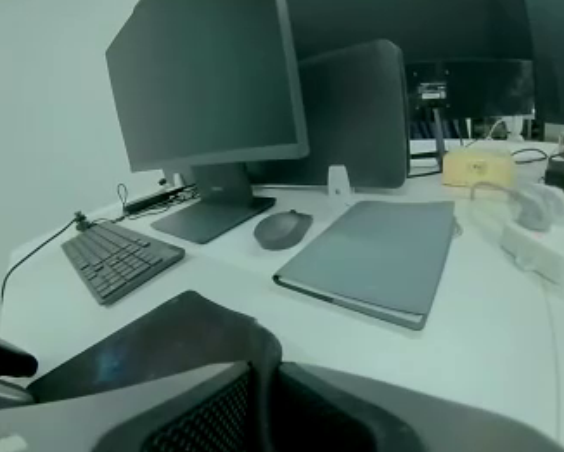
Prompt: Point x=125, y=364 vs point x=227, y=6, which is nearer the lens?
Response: point x=125, y=364

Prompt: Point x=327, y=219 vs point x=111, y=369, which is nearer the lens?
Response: point x=111, y=369

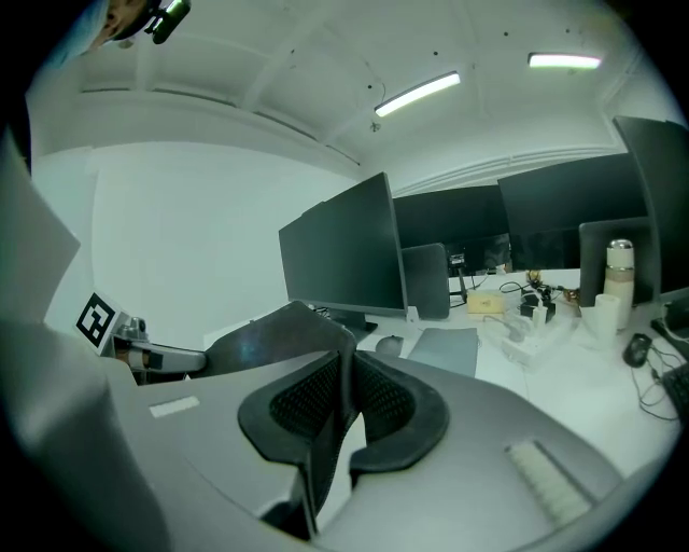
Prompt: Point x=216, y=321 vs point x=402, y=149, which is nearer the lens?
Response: point x=216, y=321

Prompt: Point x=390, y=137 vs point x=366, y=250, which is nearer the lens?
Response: point x=366, y=250

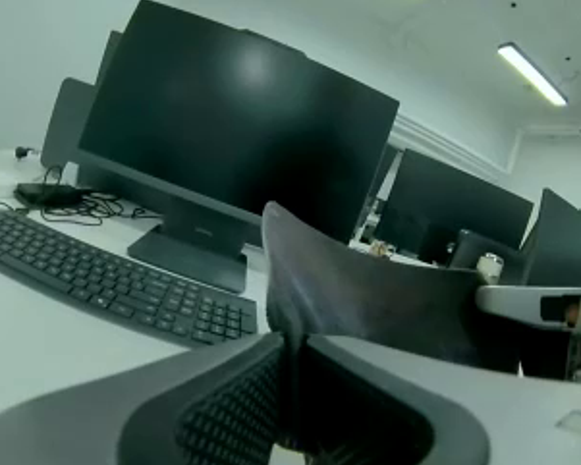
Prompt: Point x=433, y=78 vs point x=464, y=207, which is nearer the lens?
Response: point x=464, y=207

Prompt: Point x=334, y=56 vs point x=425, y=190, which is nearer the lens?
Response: point x=425, y=190

